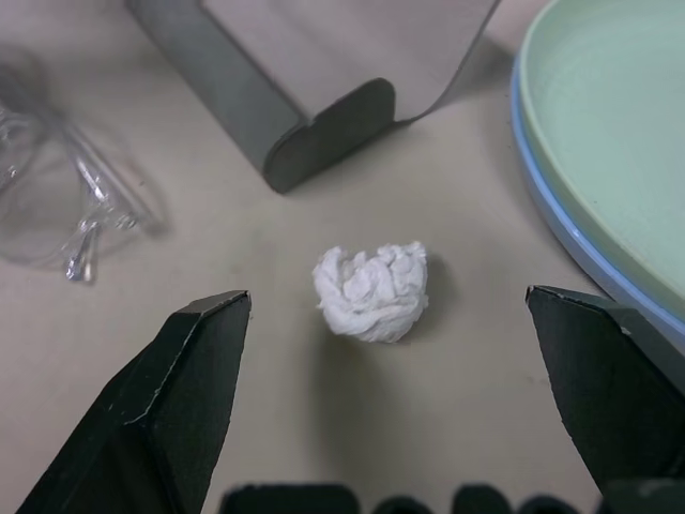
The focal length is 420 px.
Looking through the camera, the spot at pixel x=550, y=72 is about 6.7 inches away.
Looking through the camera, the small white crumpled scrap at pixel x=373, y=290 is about 4.8 inches away.
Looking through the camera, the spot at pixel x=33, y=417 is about 4.8 inches away.
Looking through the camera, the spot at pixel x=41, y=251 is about 5.8 inches away.
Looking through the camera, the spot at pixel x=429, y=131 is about 6.8 inches away.
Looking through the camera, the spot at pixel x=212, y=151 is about 6.6 inches away.
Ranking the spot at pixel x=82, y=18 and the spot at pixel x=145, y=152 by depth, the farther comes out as the spot at pixel x=82, y=18.
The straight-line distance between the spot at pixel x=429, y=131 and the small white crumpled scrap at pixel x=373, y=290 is 3.3 inches.
